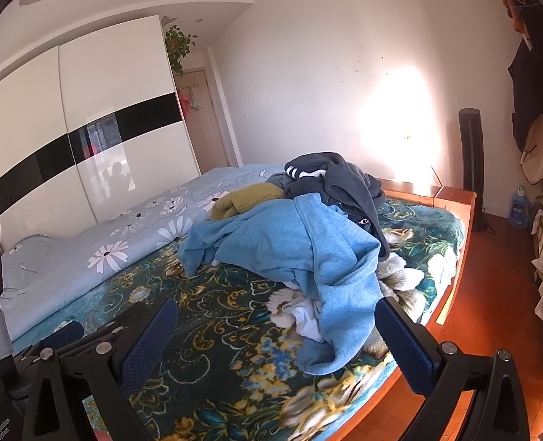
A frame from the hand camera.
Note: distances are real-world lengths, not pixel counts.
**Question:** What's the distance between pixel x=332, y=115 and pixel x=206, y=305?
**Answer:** 195.2 centimeters.

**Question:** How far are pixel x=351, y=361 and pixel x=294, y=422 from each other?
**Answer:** 10.7 centimeters.

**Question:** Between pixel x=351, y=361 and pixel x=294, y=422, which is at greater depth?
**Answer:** Pixel x=351, y=361.

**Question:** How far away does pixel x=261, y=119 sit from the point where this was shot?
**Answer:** 271.3 centimeters.

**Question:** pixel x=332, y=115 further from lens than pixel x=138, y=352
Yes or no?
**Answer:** Yes.

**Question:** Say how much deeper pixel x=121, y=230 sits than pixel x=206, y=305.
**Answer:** 52.0 centimeters.

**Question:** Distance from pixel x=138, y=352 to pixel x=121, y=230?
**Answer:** 107.9 centimeters.

